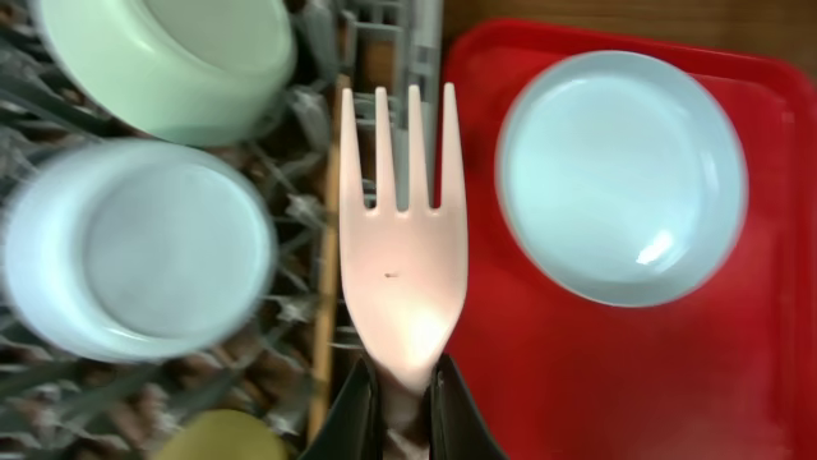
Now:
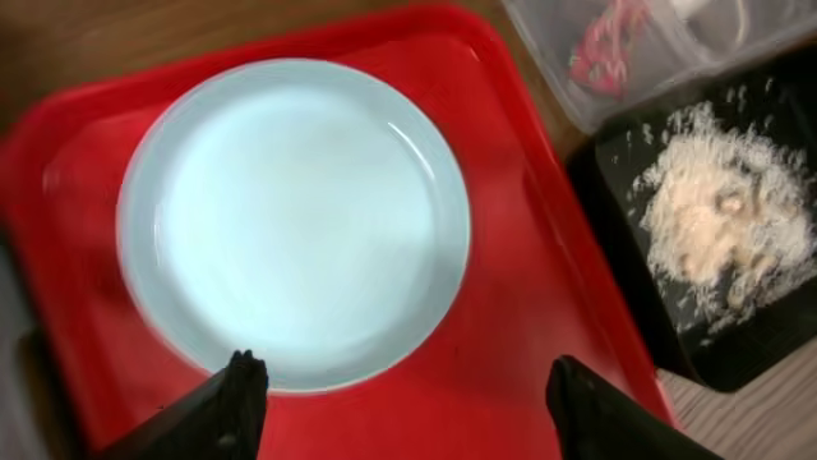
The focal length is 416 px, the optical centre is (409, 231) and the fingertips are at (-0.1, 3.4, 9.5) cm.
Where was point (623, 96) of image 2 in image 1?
out of view
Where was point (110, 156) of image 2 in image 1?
[505, 75]
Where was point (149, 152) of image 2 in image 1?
[539, 84]
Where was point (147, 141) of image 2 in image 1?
[541, 76]
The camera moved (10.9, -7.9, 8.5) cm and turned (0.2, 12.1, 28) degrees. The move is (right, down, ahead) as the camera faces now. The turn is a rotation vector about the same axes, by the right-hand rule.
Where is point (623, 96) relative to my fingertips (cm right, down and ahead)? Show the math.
Match in image 1: out of view, so can't triangulate
Estimated depth ~ 27.7 cm
Right of the camera ~ 14.4 cm
Down from the camera ~ -9.1 cm
Offset = (right, down, depth) - fingertips = (14.4, -9.1, 27.7) - (-0.1, 3.4, 9.5) = (14.5, -12.5, 18.2) cm
Would closing now pinch that exact spot? no
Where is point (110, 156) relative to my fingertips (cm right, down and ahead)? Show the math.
Match in image 1: (505, 75)
Lens distortion: small
With the camera's turn undone = (505, 75) rotated by (-0.2, -12.1, -28) degrees = (336, 72)
Parallax in x = 336 - 110 = 226 px
Pixels from centre = 336 - 409 = -73 px
Depth = (focal length * move right - pixels from centre * move ahead) / parallax = (416 * 10.9 - (-73) * 8.5) / 226 = (4534.4 - (-620.5)) / 226 = 5154.9 / 226 = 22.8 cm
Right of the camera ~ -16.6 cm
Down from the camera ~ -4.2 cm
Offset = (right, down, depth) - fingertips = (-16.6, -4.2, 22.8) - (-0.1, 3.4, 9.5) = (-16.5, -7.6, 13.3) cm
Would closing now pinch that exact spot? no
